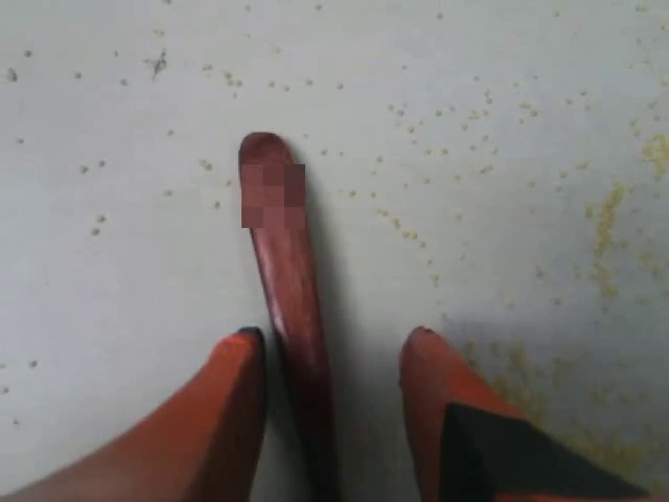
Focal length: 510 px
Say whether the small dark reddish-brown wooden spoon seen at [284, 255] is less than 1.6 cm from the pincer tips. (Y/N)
N
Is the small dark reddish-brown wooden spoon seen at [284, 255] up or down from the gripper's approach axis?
up
